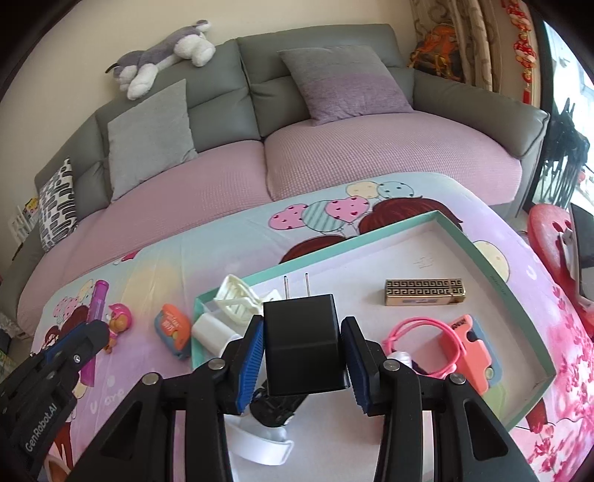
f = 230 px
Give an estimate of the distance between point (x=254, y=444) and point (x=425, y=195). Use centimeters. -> 36.2 cm
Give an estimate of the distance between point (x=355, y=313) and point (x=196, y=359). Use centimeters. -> 15.4 cm
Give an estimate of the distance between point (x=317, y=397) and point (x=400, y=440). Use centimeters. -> 13.7 cm
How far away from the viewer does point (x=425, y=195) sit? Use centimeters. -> 29.9 cm
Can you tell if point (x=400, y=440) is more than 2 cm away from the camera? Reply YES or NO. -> YES
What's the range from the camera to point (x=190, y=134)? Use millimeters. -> 676 mm
